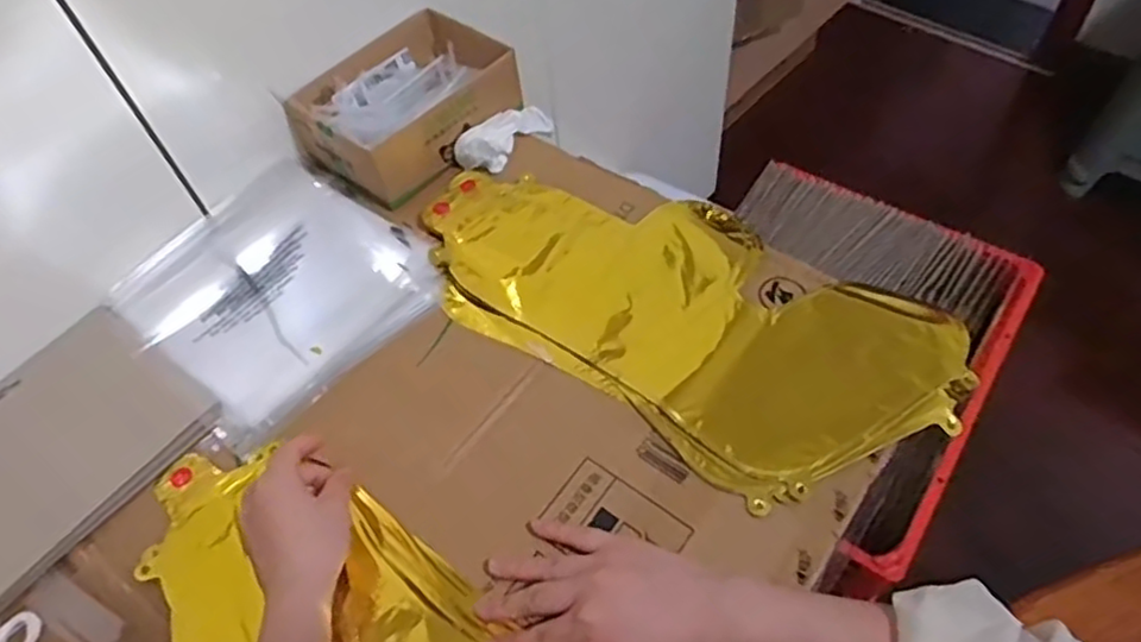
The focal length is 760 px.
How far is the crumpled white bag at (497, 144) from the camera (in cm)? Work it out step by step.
Endpoints: (461, 167), (539, 108)
Actual span ≈ 9.3 cm
Span in the image = √((539 − 461)² + (167 − 108)²) = 98 px
Depth = focal length × actual span / span in the image = 760 × 9.3 / 98 = 72.1 cm
